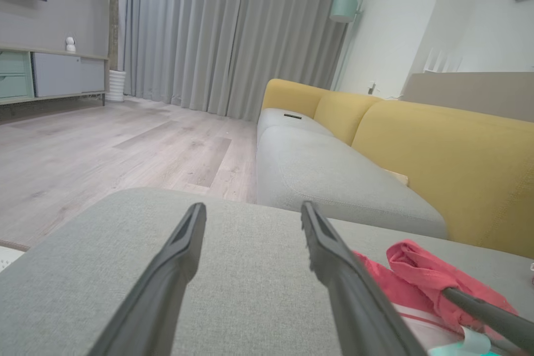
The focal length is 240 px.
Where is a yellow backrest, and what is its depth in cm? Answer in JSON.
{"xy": [483, 162], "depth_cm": 72.0}
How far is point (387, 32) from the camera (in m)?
2.149
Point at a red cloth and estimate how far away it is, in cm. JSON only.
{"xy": [428, 275], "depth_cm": 23.6}
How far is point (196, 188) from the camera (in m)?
1.332
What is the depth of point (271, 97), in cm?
287.5
